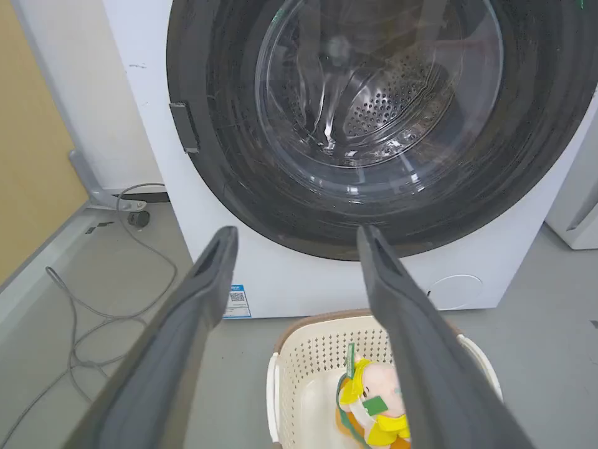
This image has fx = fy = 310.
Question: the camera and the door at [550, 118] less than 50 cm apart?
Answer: yes

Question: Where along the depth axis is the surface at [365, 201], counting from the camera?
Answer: 47.3 cm

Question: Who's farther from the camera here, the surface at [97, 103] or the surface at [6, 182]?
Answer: the surface at [97, 103]

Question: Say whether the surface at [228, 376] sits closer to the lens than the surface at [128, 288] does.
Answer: yes

